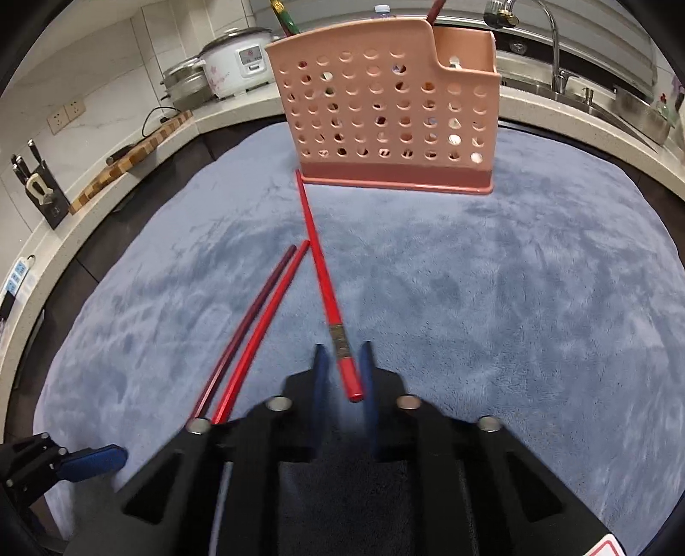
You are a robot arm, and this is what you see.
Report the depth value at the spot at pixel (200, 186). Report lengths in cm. Approximately 30.6 centimetres.
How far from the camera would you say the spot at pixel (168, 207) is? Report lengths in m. Approximately 0.296 metres.
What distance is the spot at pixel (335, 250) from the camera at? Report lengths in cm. Approximately 17.2 centimetres.
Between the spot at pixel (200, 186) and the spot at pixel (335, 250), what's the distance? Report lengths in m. Approximately 0.261 metres.
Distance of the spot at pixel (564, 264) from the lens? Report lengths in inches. Approximately 5.0 inches.
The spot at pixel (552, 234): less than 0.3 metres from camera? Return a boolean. True
